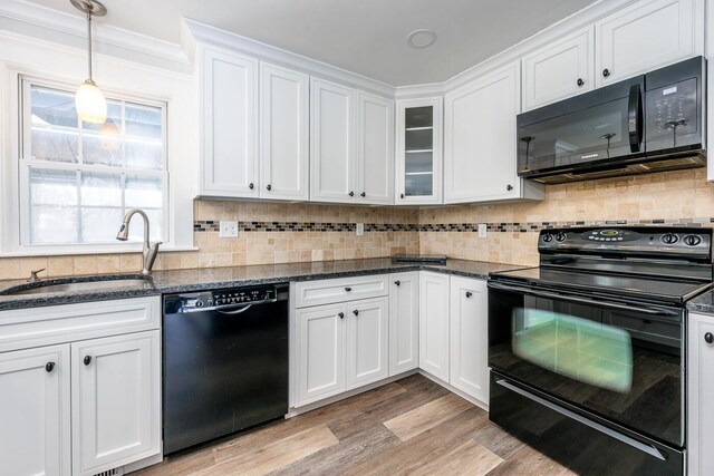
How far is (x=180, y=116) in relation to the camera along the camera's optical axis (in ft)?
7.20

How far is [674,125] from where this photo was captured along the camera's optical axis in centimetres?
143

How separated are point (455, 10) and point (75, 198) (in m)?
2.45

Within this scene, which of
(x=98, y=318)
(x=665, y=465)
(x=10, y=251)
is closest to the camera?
(x=665, y=465)

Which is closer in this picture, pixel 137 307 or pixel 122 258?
pixel 137 307

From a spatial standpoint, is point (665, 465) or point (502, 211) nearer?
point (665, 465)

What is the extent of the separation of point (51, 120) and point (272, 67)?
1.33 m

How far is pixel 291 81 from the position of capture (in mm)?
2225

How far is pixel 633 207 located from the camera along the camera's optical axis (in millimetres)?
1837

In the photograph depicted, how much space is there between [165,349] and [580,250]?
7.72 ft

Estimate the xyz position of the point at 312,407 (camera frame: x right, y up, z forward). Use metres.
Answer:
(-0.29, -1.10, 2.10)

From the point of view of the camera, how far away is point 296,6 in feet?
5.69

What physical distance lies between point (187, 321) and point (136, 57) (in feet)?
5.62

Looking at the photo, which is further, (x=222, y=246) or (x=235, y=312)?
(x=222, y=246)

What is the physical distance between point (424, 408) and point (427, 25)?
7.77ft

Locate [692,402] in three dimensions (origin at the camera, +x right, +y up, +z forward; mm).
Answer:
(1222, -602, 1180)

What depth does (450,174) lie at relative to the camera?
2.57 meters

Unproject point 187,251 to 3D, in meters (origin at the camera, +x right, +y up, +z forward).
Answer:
(-1.15, -0.09, 2.19)

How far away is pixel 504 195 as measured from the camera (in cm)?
221

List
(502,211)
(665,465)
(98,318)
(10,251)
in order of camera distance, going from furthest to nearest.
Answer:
(502,211) > (10,251) > (98,318) > (665,465)

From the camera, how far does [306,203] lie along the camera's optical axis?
8.45ft

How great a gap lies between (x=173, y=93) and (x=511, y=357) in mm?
2670

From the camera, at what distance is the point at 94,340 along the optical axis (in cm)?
145
